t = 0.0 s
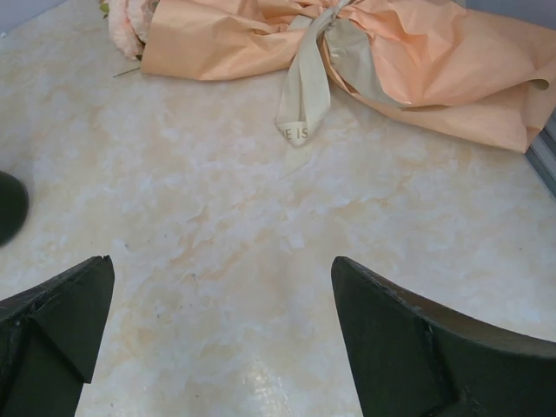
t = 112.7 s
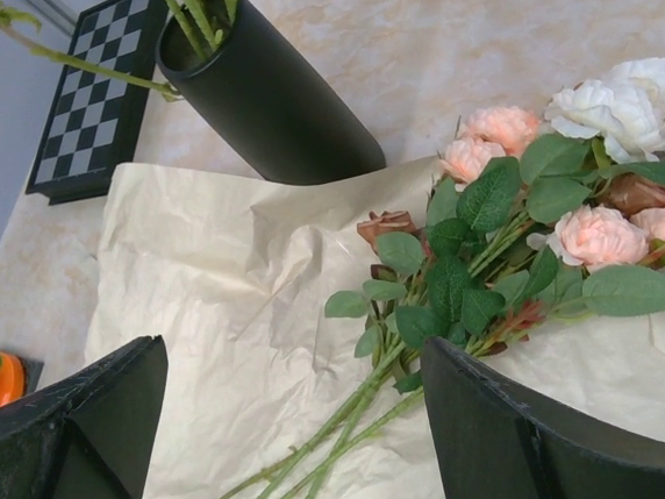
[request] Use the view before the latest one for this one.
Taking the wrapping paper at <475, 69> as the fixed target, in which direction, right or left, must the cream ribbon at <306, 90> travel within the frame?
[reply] right
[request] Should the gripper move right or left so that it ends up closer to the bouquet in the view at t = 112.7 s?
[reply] right
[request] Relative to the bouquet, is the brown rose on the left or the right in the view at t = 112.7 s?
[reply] left
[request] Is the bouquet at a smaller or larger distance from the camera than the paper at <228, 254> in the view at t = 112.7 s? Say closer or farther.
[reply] closer
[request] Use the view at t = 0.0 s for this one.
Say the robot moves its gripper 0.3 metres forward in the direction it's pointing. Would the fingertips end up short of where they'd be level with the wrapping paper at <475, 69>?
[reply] no
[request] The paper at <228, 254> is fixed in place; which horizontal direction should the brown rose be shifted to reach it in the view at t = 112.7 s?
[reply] left
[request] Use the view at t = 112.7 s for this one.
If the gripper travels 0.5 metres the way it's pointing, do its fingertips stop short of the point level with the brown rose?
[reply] no
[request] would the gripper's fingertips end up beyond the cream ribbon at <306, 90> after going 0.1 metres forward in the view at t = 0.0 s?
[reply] no
